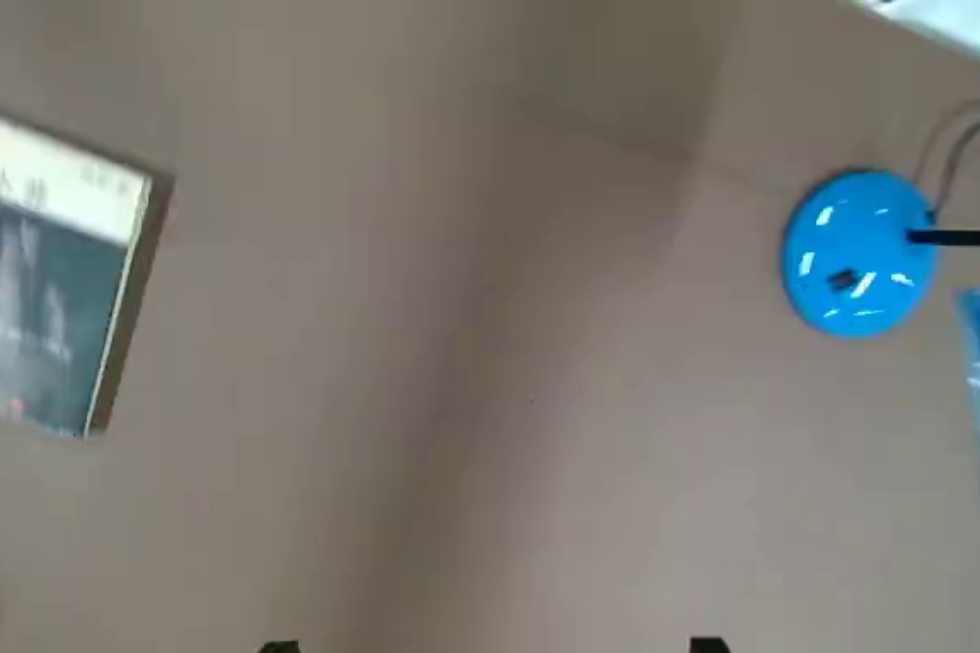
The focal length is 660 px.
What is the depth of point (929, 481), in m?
0.631
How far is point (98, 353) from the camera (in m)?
0.501
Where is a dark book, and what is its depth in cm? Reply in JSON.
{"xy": [60, 299], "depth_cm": 48.9}
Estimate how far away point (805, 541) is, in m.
0.630
